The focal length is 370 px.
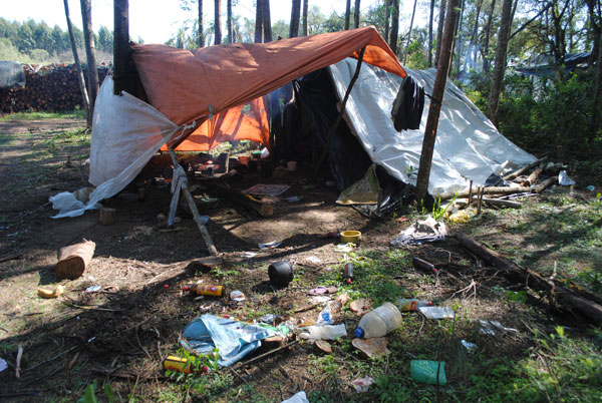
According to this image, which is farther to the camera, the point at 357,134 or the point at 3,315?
the point at 357,134

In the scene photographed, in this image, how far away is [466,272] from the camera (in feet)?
10.8

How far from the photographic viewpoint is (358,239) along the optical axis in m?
4.14

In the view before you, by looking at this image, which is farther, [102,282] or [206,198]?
[206,198]

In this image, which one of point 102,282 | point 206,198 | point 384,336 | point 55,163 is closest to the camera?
point 384,336

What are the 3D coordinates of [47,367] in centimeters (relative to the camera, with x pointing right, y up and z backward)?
(-154, -101, -223)

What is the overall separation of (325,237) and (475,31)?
25049 mm

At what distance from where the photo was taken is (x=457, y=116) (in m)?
7.03

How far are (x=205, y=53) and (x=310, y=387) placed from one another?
4.38m

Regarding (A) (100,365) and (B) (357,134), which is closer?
(A) (100,365)

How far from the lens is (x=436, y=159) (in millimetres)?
5660

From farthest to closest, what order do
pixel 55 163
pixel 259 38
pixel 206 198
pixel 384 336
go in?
pixel 259 38, pixel 55 163, pixel 206 198, pixel 384 336

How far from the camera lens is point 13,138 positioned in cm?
1037

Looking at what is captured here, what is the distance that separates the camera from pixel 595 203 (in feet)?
16.1

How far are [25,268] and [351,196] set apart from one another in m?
4.10

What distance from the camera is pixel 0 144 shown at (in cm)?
950

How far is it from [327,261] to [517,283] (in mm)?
1665

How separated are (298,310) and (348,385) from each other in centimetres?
83

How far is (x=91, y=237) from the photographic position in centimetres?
430

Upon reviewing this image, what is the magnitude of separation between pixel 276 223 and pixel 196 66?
7.38 feet

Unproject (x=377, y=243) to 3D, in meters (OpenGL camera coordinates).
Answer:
(0.87, -0.47, -4.16)

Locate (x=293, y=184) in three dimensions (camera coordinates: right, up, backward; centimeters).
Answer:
(-14, 31, -691)

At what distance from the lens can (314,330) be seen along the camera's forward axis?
2518 mm
